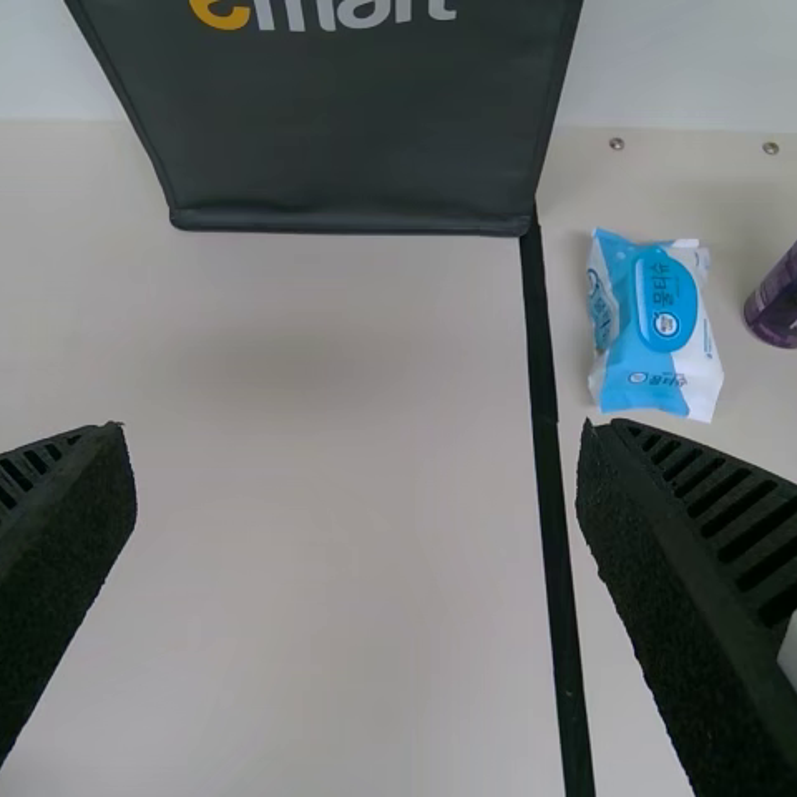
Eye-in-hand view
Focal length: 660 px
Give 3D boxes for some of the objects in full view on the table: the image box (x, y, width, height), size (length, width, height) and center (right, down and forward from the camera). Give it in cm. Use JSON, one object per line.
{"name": "blue wet wipes pack", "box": [588, 229, 136, 193], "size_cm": [13.0, 8.5, 5.9], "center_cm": [17.9, -5.3, 46.7]}

